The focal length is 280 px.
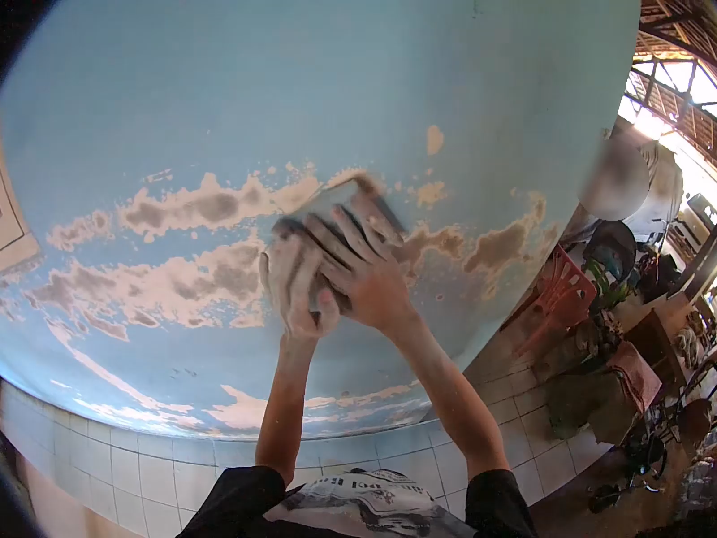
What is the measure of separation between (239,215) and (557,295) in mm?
1673

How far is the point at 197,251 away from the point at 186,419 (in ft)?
3.136

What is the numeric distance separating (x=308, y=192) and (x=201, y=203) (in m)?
0.115

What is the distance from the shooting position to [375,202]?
0.917ft

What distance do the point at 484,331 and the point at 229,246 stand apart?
1.800ft

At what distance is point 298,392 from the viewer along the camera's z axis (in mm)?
355

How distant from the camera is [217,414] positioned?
0.783 m

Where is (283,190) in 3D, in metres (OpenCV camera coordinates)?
(-0.075, -0.077, 0.259)

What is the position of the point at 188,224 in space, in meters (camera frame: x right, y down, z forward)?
(-0.188, -0.050, 0.261)

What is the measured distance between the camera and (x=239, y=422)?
85.2 cm

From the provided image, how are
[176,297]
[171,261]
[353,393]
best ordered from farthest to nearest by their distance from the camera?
[353,393] → [176,297] → [171,261]

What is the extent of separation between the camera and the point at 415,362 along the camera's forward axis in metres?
0.323

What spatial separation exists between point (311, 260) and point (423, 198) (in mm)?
139

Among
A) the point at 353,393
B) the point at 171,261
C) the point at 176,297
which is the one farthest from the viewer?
the point at 353,393

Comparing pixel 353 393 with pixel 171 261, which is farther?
pixel 353 393

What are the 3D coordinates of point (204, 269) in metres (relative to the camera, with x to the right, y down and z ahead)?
(-0.199, -0.001, 0.316)

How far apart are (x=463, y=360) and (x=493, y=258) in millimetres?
386

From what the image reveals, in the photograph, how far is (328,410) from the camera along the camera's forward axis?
814mm

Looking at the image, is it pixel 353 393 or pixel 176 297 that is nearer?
pixel 176 297

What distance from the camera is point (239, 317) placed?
396 millimetres

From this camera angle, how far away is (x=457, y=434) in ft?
1.029

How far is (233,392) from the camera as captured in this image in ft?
2.011
